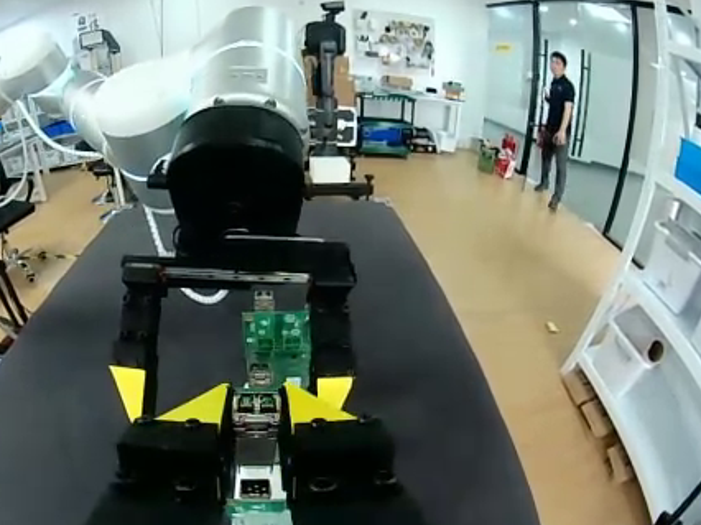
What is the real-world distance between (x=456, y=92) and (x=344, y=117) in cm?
174.8

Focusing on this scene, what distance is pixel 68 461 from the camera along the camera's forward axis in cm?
22.7

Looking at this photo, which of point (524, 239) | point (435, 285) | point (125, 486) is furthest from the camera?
point (524, 239)

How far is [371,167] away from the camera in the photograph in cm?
341.7

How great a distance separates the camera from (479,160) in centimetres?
374.2

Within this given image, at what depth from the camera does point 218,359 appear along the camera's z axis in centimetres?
39.7

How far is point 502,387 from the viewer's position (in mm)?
1295

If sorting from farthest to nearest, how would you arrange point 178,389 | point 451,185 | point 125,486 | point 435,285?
point 451,185 → point 435,285 → point 178,389 → point 125,486

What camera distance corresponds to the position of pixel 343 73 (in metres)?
2.947

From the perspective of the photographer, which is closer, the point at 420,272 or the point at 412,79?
the point at 420,272

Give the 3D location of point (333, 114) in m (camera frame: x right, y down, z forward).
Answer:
(-0.084, -1.030, 2.278)

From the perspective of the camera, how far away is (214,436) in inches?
2.78

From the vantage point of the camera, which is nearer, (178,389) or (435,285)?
(178,389)

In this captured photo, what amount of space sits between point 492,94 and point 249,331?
4.810 m

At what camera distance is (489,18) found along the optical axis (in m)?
3.440

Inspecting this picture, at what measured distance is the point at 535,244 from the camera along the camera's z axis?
2.370 meters

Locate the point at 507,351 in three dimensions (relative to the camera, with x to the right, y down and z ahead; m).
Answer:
(0.752, 0.401, 1.473)

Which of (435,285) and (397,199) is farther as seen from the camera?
(397,199)

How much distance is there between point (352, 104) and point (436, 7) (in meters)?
1.819

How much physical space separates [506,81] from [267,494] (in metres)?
4.780

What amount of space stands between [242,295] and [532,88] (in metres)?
4.266

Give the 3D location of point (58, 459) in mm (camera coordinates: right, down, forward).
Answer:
(-291, 218, 223)

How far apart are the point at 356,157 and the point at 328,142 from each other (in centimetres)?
121.1
